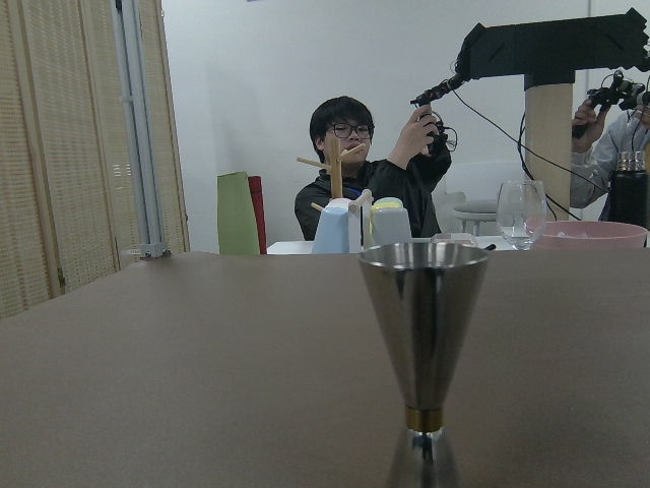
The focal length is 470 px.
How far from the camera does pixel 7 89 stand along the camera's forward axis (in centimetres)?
103.6

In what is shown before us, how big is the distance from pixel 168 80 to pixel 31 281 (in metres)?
1.019

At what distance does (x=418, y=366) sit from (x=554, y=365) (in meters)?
0.210

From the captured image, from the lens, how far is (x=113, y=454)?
25.5cm

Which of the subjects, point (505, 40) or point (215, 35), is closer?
point (505, 40)

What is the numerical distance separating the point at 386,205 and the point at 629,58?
781 mm

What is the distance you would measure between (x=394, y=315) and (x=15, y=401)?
0.968ft

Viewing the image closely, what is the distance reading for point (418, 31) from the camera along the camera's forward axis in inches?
94.89

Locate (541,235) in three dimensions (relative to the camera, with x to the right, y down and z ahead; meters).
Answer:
(0.347, -0.018, 0.759)

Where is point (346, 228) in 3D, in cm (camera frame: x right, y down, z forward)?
(3.5, -3.1, 78.8)

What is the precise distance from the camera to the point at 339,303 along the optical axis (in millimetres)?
496

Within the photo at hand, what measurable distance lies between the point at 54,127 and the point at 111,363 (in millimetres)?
1044

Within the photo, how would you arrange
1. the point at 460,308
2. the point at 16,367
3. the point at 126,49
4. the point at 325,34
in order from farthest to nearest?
the point at 325,34 → the point at 126,49 → the point at 16,367 → the point at 460,308

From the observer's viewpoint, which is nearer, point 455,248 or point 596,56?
point 455,248

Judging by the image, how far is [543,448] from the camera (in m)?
0.241

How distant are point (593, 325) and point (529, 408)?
16.1 centimetres

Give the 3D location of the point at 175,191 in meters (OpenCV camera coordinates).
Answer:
(-0.596, -0.218, 1.871)

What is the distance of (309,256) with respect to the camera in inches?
28.71

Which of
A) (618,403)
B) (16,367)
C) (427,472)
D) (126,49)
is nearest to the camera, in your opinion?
(427,472)

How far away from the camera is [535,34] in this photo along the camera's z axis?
3.783ft

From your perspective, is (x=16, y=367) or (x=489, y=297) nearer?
(x=16, y=367)

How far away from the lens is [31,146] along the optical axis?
1.093 meters

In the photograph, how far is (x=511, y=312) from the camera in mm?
439
